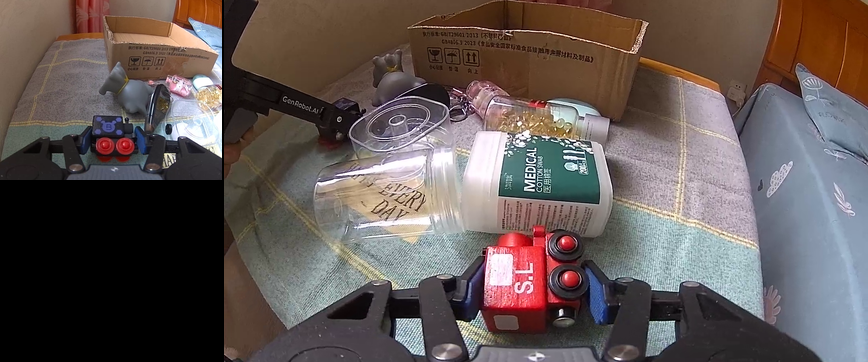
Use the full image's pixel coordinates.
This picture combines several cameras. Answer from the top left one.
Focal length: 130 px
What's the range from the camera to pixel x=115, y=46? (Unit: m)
roughly 0.19 m
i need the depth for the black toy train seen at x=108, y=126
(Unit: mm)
roughly 133 mm
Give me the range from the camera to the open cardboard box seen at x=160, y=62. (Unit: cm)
roughly 22 cm
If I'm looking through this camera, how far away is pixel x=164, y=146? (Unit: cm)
roughly 8 cm
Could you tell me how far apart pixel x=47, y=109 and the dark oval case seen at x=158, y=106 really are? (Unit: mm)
roughly 168 mm
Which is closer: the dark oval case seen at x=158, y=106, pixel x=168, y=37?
the dark oval case seen at x=158, y=106
